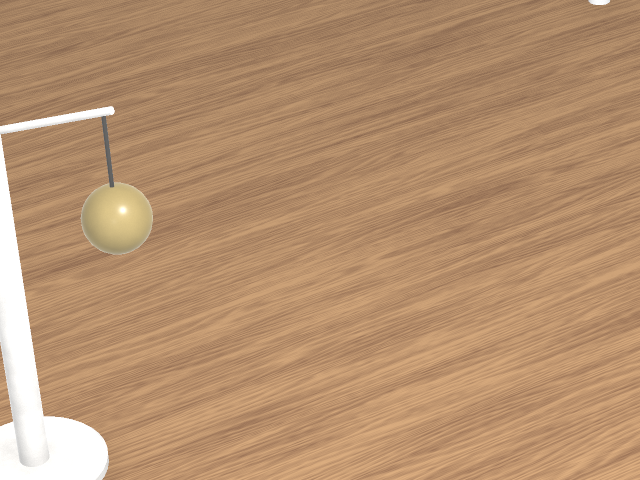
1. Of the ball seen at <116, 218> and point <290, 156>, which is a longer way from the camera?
point <290, 156>
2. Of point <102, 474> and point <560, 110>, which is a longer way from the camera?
point <560, 110>
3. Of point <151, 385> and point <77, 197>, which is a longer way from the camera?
point <77, 197>
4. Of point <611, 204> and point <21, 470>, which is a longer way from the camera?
point <611, 204>
